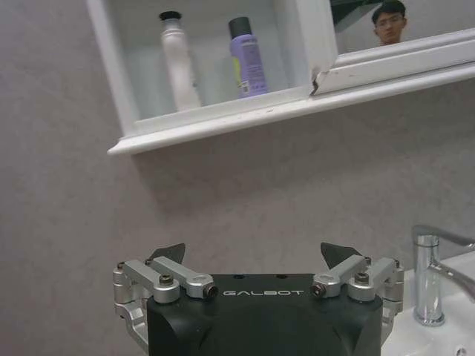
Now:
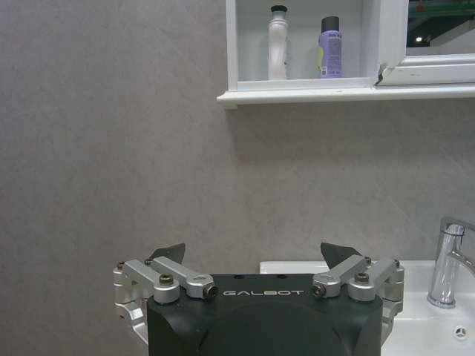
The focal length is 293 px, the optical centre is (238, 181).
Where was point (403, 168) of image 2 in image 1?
[357, 179]
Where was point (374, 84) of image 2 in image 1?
[310, 95]
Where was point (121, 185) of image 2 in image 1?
[8, 285]
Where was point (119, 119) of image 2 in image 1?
out of view
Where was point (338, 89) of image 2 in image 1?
[268, 108]
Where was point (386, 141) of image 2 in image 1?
[332, 153]
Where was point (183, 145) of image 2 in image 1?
[86, 212]
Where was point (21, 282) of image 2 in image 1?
out of view
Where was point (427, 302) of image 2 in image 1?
[415, 322]
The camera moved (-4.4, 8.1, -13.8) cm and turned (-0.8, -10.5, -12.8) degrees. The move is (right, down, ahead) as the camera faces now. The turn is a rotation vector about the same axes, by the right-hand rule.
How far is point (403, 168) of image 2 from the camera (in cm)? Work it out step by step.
Same point in image 1: (357, 179)
Lens distortion: small
Without the rotation = (357, 179) rotated by (0.8, 10.5, 12.8) degrees = (422, 210)
Disparity in y = 210 - 168 = 42 px
Pixels from centre = 210 - 181 = 29 px
Depth = (focal length * move down - pixels from centre * move ahead) / disparity = (293 * 8.1 - 29 * (-13.8)) / 42 = (2373.3 - (-400.2)) / 42 = 2773.5 / 42 = 66.0 cm
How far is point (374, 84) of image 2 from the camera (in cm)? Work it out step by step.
Same point in image 1: (310, 95)
Lens distortion: small
Without the rotation = (310, 95) rotated by (0.8, 10.5, 12.8) degrees = (390, 110)
Disparity in y = 110 - 84 = 26 px
Pixels from centre = 110 - 181 = -71 px
Depth = (focal length * move down - pixels from centre * move ahead) / disparity = (293 * 8.1 - (-71) * (-13.8)) / 26 = (2373.3 - 979.8) / 26 = 1393.5 / 26 = 53.6 cm
